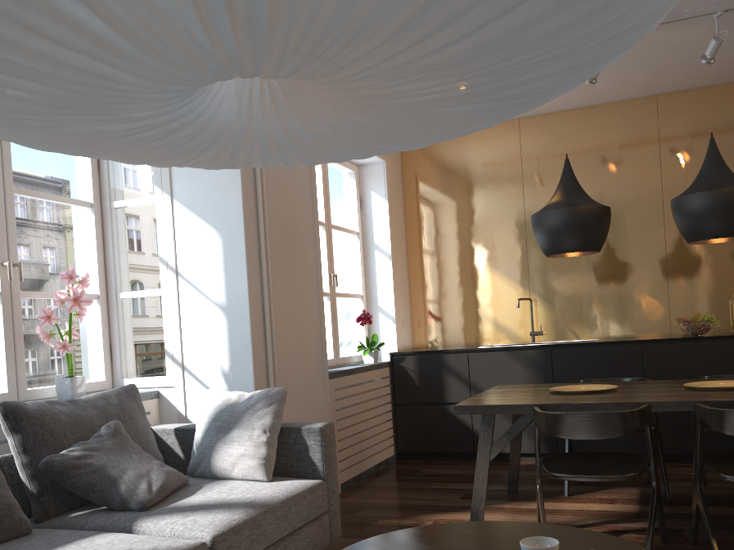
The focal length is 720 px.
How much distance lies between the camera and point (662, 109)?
19.3ft

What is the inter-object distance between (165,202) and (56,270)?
55.5 metres

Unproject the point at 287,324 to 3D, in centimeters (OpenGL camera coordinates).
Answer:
(-47, -29, -427)

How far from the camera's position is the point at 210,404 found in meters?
3.39

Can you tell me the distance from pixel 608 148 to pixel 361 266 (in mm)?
2212

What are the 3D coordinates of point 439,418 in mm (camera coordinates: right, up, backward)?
(576, -1132, -5660)

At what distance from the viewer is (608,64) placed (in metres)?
1.37

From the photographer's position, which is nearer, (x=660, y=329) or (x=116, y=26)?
(x=116, y=26)

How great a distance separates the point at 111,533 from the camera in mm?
2417

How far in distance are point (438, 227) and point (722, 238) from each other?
9.65 feet

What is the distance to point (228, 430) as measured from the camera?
128 inches

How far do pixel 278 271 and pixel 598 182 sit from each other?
307 centimetres

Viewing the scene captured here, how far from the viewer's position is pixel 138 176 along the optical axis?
4950 centimetres

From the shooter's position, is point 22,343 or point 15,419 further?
point 22,343

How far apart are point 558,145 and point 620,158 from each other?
0.51 metres

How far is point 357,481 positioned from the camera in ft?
16.6

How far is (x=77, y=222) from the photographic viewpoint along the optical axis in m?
23.3

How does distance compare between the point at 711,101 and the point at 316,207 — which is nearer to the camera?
the point at 316,207

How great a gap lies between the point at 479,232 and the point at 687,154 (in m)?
1.71

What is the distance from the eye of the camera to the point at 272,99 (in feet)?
4.42

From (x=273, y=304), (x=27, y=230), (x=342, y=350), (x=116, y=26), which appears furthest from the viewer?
(x=27, y=230)

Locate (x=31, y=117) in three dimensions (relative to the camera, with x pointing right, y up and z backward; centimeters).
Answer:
(-54, 25, -119)

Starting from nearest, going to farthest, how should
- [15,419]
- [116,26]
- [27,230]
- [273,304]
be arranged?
[116,26] < [15,419] < [273,304] < [27,230]
